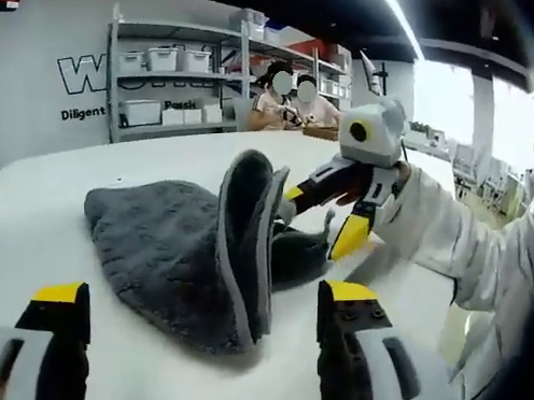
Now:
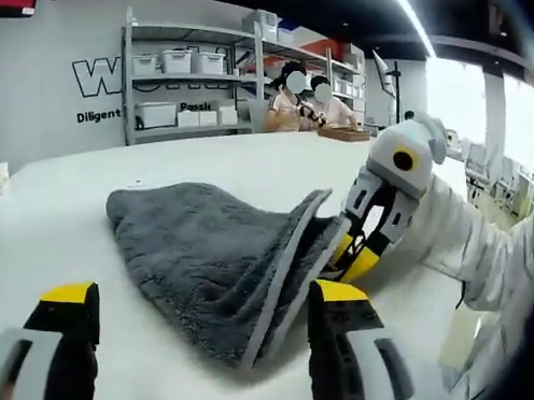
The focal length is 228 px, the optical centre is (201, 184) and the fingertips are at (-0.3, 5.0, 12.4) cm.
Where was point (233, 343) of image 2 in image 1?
[218, 343]
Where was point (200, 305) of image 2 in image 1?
[181, 309]
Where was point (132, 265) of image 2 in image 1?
[110, 269]
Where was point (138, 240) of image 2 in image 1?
[116, 240]
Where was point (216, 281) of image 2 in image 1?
[195, 282]
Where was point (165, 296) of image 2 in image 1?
[146, 302]
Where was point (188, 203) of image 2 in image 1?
[168, 202]
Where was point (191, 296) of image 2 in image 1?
[172, 298]
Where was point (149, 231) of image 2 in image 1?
[127, 231]
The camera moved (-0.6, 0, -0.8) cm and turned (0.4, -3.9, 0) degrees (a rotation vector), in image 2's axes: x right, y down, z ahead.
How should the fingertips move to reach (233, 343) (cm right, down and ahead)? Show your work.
In image 1: (218, 343)
Lens distortion: too large to triangulate
Estimated depth: about 12.3 cm
Right of the camera: about 2.1 cm
Down from the camera: about 10.5 cm
Offset = (right, down, depth) - fingertips = (2.1, 10.5, 12.3) - (-0.3, 5.0, 12.4) = (2.4, 5.5, -0.1) cm
Between the fingers? no
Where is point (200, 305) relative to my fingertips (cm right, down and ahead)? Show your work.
In image 1: (181, 309)
Lens distortion: too large to triangulate
Estimated depth: about 15.2 cm
Right of the camera: about 0.0 cm
Down from the camera: about 9.0 cm
Offset = (right, down, depth) - fingertips = (0.0, 9.0, 15.2) - (-0.3, 5.0, 12.4) = (0.3, 4.0, 2.8) cm
Between the fingers? no
